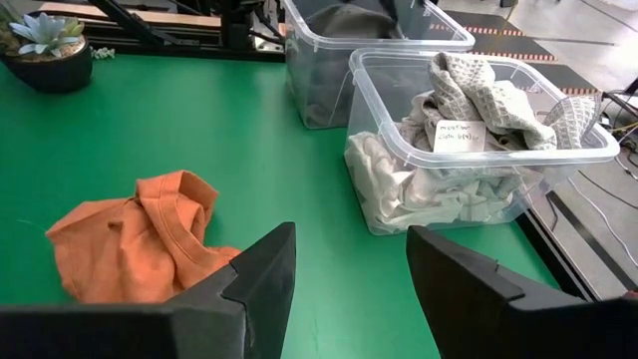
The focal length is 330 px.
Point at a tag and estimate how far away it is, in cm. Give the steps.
Location: (460, 138)
Edges: (460, 121), (460, 152)
Apparent size = 152 - 121 = 31 px
Actual size: about 2.6 cm
Depth = focal length * actual size / apparent size = 330 * 2.6 / 31 = 27.7 cm
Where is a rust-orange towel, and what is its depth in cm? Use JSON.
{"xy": [134, 255], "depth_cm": 23.5}
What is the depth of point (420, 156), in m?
0.262
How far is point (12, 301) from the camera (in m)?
0.271
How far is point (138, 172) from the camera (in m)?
0.385
